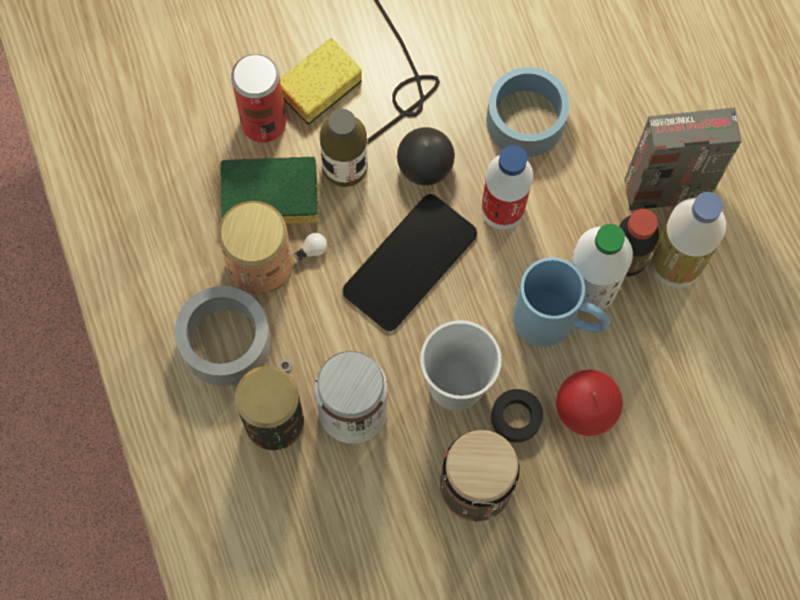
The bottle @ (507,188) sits 1.72 m from the camera.
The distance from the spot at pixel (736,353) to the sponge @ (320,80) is 0.57 m.
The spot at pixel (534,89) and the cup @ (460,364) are 0.35 m apart.
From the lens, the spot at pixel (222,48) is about 1.89 m away.
